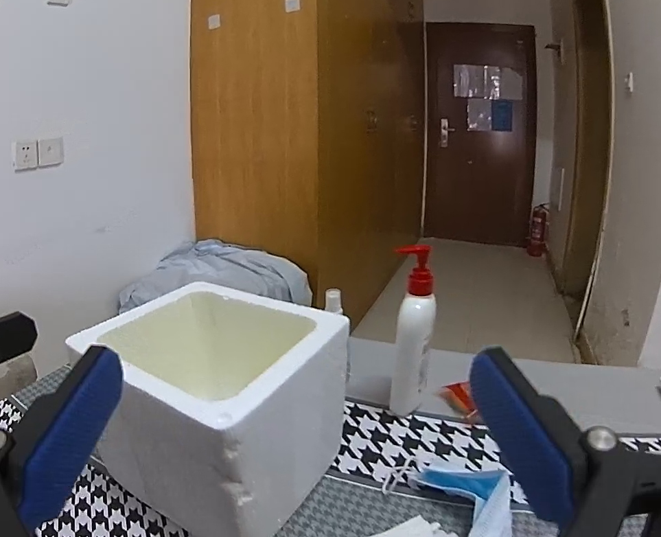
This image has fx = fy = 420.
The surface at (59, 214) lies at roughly one hundred fourteen centimetres from the camera.
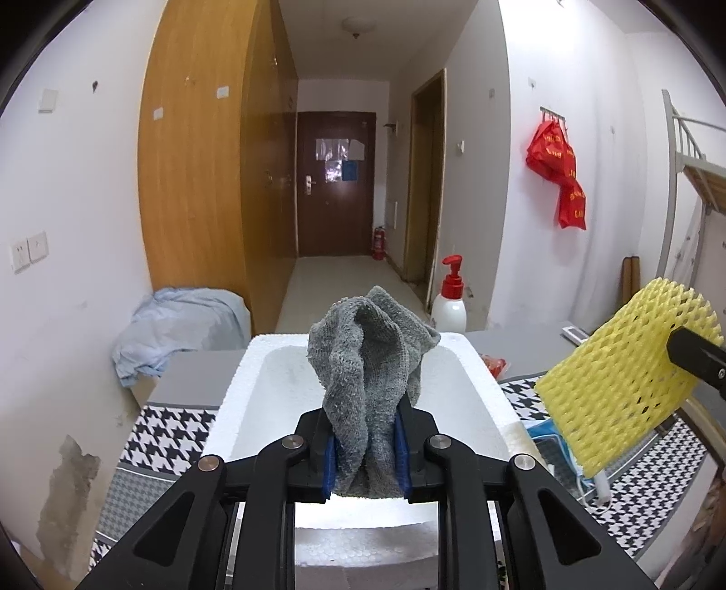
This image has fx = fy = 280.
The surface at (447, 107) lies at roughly one hundred fifty-seven centimetres from the camera.
